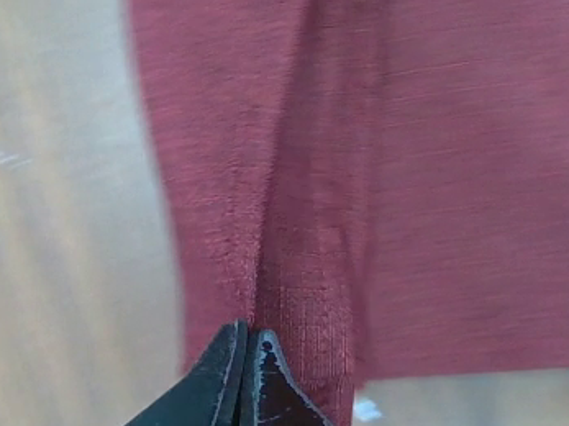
Can you tell how far point [171, 126] is from the camera (centimetres)?
20.8
What's the depth to point [54, 241] (centimetres)?
21.6
How long would a straight line from point [487, 169] to point [54, 241] be (centimetres)?
14.4
